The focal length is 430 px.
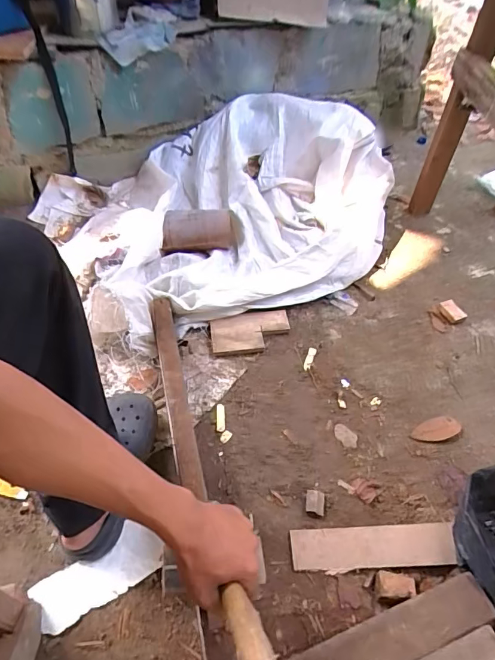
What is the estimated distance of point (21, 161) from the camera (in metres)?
1.21

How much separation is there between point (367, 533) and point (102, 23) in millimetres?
1373

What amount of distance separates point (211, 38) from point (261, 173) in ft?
1.46

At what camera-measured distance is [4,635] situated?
1.806ft

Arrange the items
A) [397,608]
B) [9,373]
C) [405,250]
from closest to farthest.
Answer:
1. [9,373]
2. [397,608]
3. [405,250]

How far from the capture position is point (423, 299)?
1058mm

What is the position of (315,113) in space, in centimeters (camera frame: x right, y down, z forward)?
(18.9, -60.0, 120.1)

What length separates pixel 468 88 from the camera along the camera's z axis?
101.9 cm

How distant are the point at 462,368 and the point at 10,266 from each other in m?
0.86

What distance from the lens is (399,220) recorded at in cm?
127.7

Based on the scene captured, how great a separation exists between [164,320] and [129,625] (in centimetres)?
52.0

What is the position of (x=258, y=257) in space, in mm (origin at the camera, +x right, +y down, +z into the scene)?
(28, -180, 1086)

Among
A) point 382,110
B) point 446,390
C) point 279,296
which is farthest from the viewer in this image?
point 382,110

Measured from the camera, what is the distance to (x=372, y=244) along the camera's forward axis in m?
1.14

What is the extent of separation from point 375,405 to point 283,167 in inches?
28.70

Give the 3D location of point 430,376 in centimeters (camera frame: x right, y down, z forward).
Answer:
(38.3, 9.8, 90.7)

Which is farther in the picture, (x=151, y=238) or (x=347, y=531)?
(x=151, y=238)

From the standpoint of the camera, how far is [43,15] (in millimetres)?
1148

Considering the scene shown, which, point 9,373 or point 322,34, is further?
point 322,34

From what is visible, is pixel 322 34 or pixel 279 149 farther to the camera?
pixel 322 34

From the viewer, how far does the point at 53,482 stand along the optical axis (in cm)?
36.3

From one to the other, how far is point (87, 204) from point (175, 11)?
0.65 m

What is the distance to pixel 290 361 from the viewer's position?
0.94 meters
